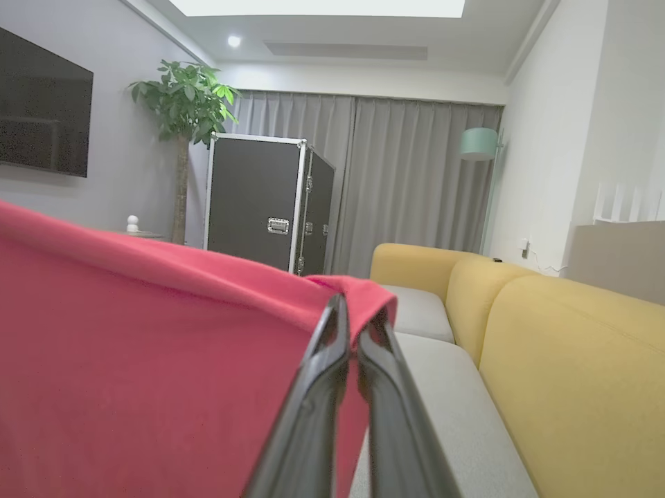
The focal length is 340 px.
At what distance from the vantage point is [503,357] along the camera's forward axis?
999 millimetres

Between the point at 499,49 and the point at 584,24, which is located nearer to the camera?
the point at 584,24

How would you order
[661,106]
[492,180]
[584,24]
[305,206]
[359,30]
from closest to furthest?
[661,106], [584,24], [305,206], [359,30], [492,180]

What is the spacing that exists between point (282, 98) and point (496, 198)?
2308 millimetres

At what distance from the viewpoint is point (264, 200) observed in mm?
2486

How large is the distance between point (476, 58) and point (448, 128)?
0.594 metres

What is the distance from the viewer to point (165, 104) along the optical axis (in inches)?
111.57

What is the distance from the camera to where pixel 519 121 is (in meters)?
2.514

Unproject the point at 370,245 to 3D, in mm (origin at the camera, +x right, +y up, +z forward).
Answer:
(390, 36, 3428)

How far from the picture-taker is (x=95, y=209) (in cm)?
258.6

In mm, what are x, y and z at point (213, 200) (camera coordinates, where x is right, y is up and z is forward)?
(-864, 347, 2572)

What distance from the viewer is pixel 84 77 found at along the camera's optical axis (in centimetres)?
231.9

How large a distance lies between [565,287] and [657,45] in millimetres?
1189

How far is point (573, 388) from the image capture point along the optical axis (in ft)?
1.872

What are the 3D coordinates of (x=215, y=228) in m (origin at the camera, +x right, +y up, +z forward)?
(-0.862, 0.147, 2.582)

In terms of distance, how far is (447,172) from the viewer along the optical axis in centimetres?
326.7

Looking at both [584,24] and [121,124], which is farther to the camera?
[121,124]

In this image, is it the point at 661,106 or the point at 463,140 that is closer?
the point at 661,106

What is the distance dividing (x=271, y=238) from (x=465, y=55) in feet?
7.440

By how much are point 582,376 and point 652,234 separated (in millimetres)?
598

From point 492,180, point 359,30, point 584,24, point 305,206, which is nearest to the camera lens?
point 584,24

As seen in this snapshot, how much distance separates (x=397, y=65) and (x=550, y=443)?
3.446 meters

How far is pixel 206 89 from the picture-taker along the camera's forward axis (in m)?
3.003
